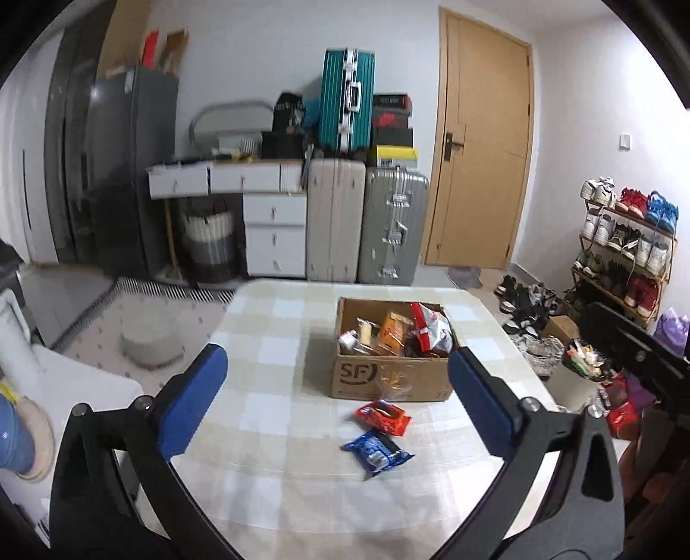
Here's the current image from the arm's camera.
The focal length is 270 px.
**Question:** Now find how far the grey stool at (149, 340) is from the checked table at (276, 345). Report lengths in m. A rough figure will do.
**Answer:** 0.81 m

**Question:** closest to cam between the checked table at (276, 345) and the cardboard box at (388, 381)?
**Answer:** the cardboard box

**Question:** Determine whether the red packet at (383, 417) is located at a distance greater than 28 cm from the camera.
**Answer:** yes

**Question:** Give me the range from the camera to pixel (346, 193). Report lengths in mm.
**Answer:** 1598 mm

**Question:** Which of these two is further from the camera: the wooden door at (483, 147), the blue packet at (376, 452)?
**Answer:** the wooden door

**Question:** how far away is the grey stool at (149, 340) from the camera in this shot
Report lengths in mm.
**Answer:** 950 mm

